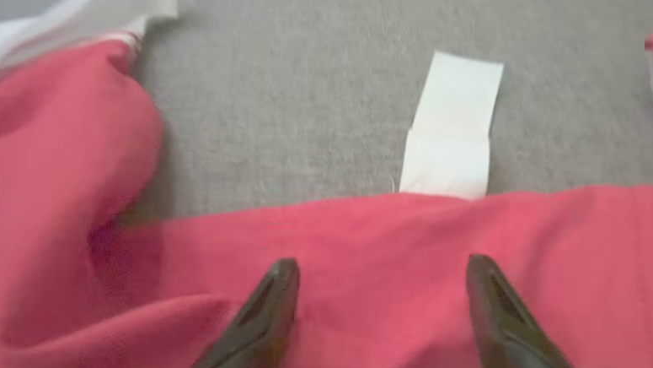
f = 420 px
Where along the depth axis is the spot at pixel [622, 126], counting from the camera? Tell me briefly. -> The spot at pixel [622, 126] appears at a camera distance of 13.5 centimetres.
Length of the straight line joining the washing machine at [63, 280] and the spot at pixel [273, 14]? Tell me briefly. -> I don't see a washing machine.
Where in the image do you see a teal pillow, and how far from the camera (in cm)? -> There isn't a teal pillow in this view.
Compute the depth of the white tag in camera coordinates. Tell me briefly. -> The distance from the camera to the white tag is 14.1 centimetres.
